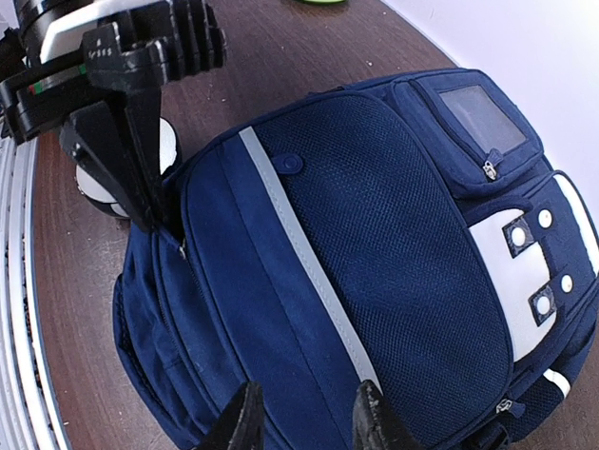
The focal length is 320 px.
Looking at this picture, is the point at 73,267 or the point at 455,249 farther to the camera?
the point at 73,267

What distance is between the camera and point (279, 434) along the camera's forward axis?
5.32 inches

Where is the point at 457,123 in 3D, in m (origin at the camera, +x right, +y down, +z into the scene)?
(0.138, -0.089, 0.249)

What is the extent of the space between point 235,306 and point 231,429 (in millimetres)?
95

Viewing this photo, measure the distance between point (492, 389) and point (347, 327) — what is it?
0.101m

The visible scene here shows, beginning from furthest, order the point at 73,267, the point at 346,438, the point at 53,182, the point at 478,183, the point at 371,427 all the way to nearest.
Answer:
the point at 53,182 → the point at 73,267 → the point at 478,183 → the point at 346,438 → the point at 371,427

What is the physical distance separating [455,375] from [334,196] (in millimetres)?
127

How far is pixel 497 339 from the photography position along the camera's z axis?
0.534 ft

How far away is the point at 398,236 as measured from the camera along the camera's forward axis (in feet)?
0.597

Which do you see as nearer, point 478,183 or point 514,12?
point 478,183

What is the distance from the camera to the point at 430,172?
198mm

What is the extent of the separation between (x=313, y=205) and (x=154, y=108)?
0.103 m

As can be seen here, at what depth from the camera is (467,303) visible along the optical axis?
0.559 feet

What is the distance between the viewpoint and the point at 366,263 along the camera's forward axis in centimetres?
17.5

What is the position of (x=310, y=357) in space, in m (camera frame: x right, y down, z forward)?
(0.005, 0.066, 0.152)

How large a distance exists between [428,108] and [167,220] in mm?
221

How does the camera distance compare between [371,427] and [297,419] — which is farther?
[297,419]

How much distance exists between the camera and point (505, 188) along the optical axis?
0.734ft

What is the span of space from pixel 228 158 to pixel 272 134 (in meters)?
0.032

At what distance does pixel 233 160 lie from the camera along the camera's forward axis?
0.631ft

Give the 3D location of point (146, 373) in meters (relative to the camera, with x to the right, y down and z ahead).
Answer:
(-0.098, 0.095, 0.176)

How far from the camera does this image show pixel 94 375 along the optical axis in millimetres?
244

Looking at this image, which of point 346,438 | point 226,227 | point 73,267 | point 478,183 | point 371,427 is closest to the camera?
point 371,427
